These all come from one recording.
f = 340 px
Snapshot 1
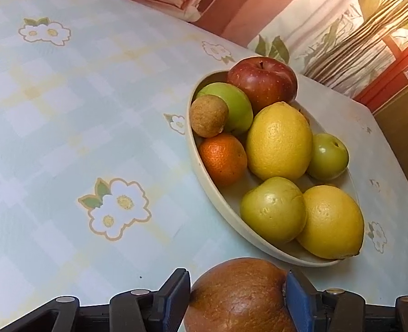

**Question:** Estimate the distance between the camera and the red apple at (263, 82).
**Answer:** 0.27 m.

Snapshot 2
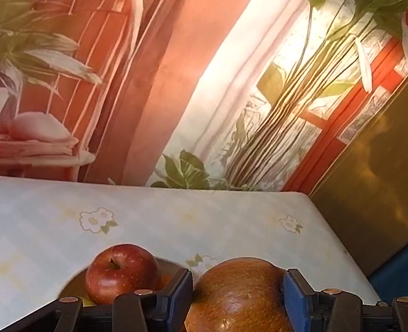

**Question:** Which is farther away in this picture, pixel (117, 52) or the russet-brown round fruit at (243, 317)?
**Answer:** Pixel (117, 52).

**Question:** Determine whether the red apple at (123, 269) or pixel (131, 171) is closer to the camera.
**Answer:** The red apple at (123, 269).

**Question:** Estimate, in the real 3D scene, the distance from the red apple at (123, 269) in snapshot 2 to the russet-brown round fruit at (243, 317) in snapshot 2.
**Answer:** 0.16 m.

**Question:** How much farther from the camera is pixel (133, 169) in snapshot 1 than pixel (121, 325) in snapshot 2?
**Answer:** 0.14 m.

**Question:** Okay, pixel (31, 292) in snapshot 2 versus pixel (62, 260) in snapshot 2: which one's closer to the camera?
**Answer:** Pixel (31, 292) in snapshot 2.

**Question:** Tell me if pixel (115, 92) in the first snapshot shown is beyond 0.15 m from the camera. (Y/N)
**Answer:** Y.

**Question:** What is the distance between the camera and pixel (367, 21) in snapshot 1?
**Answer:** 0.53 m.

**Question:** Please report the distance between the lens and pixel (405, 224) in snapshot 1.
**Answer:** 0.43 m.

